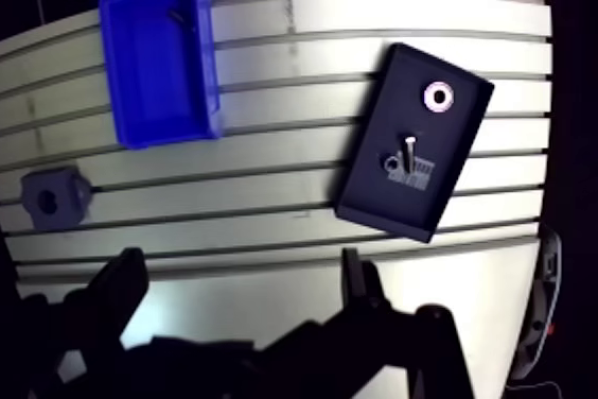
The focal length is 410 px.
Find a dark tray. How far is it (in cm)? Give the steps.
Pixel: (393, 201)
Edges: (384, 230), (443, 61)
Size in the image = √((443 − 384)² + (230 − 61)²) = 179 px
Physical size ≈ 20.9 cm
Distance = focal length × physical size / size in the image = 410 × 20.9 / 179 = 47.9 cm
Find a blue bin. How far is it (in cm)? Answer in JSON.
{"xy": [158, 41], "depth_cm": 40.6}
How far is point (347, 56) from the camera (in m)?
0.43
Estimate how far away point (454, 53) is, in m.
0.43
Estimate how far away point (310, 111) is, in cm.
45.0
